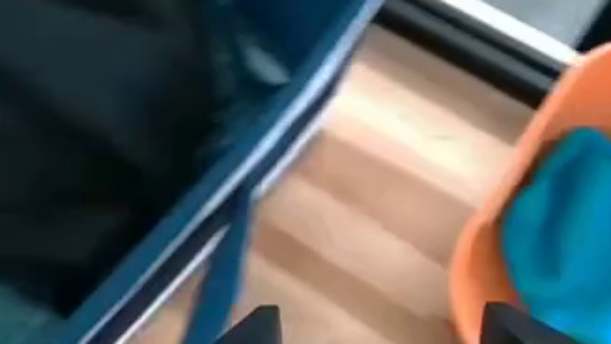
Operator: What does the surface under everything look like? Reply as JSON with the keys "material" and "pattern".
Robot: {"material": "wood or wood-look", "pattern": "light and darker brown stripes"}
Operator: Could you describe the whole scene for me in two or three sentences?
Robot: This is a blurry view looking down at a striped, light-brown wooden surface. A dark container with a blue rim fills the left side, and an orange container with something teal and cloth-like inside is partly in view on the right. Dark gripper tips poke in at the bottom edge, and a black and pale strip runs across the upper right corner.
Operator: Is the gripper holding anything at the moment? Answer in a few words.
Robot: Nothing that can be seen.
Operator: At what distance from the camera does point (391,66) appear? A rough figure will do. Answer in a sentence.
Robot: It's about 33 centimetres away.
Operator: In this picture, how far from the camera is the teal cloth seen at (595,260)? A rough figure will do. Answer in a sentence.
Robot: The camera is 26 centimetres from the teal cloth seen at (595,260).
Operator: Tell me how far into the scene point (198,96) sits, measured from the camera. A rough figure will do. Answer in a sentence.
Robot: I'd estimate 22 centimetres.
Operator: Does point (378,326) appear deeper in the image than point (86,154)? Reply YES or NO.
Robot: YES
